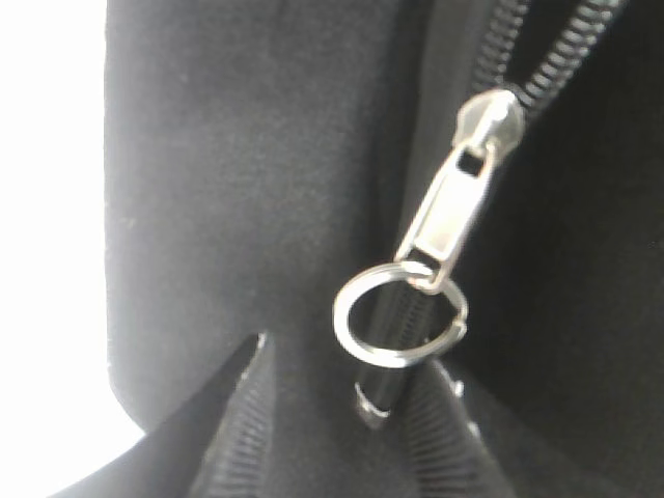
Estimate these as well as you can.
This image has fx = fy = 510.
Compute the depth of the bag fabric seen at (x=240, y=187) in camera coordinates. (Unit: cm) Approximately 11.5 centimeters.
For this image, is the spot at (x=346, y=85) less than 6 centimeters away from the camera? No
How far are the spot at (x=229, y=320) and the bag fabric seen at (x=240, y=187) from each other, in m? Close to 0.033 meters.
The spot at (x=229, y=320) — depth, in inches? It's 4.9 inches away.
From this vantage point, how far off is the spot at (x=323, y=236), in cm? Roughly 11.6 centimeters.
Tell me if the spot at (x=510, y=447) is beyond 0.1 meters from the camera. No
